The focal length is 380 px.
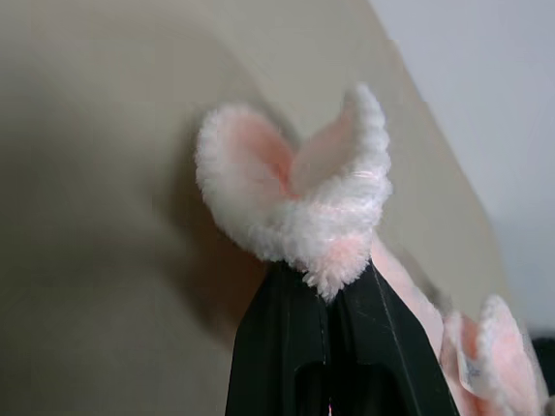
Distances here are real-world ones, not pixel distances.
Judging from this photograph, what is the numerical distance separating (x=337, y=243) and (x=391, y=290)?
0.014 m

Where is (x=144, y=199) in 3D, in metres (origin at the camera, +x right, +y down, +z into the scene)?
(-0.035, -0.002, 0.102)

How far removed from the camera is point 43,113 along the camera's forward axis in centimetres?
9.1

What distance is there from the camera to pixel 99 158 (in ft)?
0.319

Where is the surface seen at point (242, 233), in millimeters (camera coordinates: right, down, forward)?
(-7, 5, 80)

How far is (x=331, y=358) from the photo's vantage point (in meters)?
0.066

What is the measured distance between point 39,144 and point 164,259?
4.0cm

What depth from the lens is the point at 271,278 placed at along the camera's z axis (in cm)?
6.9

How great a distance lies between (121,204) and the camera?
9.7 cm

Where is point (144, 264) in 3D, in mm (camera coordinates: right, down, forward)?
(-33, 14, 95)

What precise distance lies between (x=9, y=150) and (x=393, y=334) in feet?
0.286

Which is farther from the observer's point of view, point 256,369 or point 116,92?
point 116,92

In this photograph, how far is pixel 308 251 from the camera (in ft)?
0.229

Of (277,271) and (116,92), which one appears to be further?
(116,92)

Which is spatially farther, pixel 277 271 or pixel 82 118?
pixel 82 118

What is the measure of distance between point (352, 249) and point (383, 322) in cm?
1.4

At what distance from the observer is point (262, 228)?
7.4cm

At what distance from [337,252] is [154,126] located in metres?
0.073

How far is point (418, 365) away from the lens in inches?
2.42

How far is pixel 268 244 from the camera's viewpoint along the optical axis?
73 millimetres
